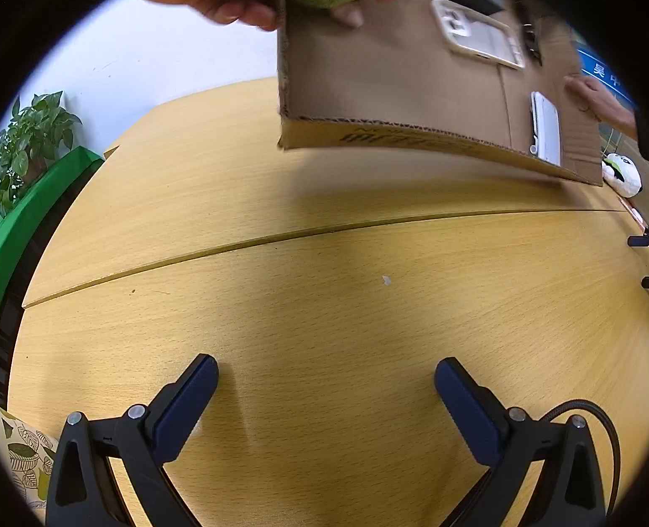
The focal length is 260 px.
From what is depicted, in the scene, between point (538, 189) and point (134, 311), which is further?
point (538, 189)

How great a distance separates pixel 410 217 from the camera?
0.188 meters

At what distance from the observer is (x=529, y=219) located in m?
0.199

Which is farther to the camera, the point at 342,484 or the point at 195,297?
the point at 195,297

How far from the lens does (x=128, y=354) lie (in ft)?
0.390

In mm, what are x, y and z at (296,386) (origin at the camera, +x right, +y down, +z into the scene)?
(-13, 59, 114)

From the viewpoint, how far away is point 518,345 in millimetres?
121

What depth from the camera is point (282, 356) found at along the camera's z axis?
12.4 cm

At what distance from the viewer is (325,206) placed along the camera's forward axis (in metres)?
0.193

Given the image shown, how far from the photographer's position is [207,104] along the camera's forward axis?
1.587ft

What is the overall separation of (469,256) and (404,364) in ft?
0.323

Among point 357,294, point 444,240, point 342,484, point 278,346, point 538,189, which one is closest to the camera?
point 342,484

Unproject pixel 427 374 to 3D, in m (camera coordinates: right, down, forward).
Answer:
(0.053, 0.056, 0.115)

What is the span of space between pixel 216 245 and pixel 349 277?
9.7 cm

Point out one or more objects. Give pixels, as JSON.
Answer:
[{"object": "power bank", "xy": [546, 130]}, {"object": "brown cardboard box", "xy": [390, 83]}, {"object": "white panda plush", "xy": [623, 173]}, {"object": "phone case", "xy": [479, 33]}, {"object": "potted plant", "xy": [30, 142]}]

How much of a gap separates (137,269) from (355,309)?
0.540 ft

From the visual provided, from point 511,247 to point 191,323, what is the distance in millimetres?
244

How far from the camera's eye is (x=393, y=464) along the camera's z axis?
87 millimetres
